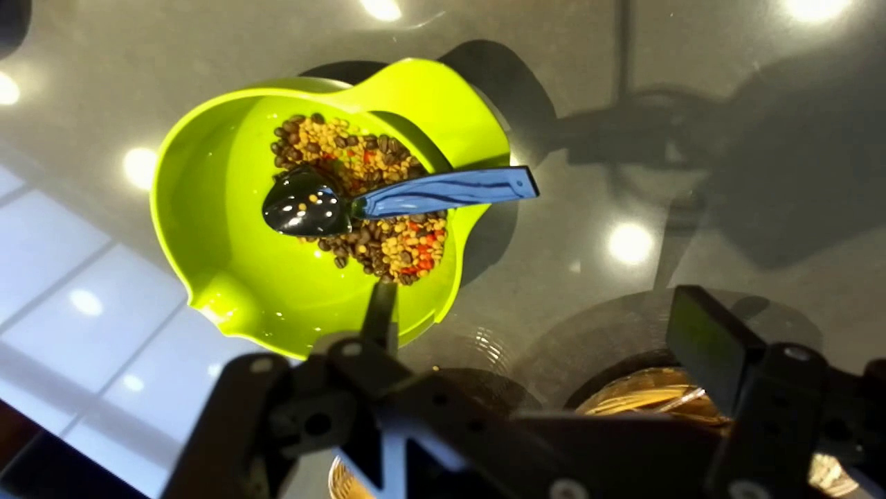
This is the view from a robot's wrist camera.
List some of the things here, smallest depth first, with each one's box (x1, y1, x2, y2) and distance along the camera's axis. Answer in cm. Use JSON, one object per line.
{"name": "black spoon blue handle", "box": [354, 166, 539, 219], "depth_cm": 24.8}
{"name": "green plastic bowl", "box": [151, 60, 509, 358], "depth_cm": 37.9}

